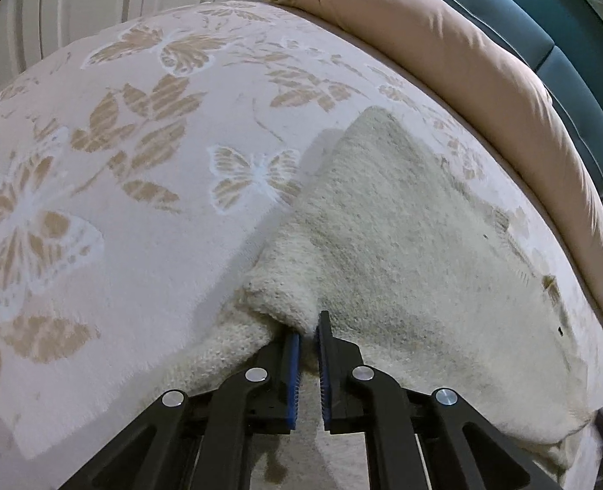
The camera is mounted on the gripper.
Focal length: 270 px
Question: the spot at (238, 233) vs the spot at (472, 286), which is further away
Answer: The spot at (472, 286)

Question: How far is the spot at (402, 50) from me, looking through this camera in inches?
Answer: 15.3 inches

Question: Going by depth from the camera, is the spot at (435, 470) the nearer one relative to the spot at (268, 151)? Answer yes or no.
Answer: Yes

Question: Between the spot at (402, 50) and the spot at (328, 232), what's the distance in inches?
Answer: 18.6 inches

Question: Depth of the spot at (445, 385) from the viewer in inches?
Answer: 5.5 inches

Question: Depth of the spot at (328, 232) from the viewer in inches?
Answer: 6.0 inches

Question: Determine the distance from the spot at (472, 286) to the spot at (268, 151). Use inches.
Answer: 7.7 inches

